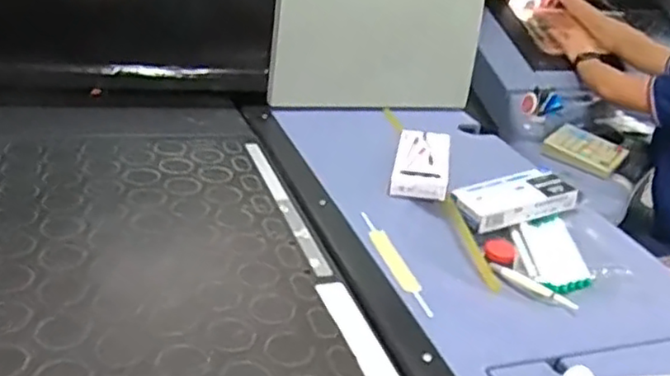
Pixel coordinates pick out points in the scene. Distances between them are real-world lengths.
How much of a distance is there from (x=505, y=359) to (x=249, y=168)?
16.34 inches

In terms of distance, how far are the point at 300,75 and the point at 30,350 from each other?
658mm

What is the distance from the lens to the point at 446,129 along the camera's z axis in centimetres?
109.3

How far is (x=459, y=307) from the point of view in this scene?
0.653 metres

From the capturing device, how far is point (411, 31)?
1114mm

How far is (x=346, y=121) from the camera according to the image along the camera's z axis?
3.516 ft

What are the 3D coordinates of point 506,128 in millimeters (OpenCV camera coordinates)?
(436, -152, 1688)

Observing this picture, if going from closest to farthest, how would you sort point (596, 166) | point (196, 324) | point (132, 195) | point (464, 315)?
point (196, 324) < point (464, 315) < point (132, 195) < point (596, 166)

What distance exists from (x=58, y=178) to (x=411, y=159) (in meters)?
0.438

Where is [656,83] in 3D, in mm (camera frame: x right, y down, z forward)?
(765, -249, 1578)

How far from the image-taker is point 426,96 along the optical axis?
1.146 metres

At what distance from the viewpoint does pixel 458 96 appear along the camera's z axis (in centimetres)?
115.5

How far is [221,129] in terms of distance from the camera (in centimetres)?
97.5

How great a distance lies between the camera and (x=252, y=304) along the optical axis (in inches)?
23.73

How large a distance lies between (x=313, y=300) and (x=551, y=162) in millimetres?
1123

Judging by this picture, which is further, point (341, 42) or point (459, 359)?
point (341, 42)

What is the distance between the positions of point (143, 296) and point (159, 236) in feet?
0.369

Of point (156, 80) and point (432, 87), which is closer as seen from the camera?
point (156, 80)

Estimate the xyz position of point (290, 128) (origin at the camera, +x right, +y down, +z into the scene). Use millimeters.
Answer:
(-68, -92, 1014)

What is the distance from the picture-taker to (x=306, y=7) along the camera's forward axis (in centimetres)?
103.3

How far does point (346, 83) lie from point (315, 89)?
0.056m

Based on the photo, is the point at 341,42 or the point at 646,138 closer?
the point at 341,42

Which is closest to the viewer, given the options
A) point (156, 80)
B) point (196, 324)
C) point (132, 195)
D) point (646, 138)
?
point (196, 324)
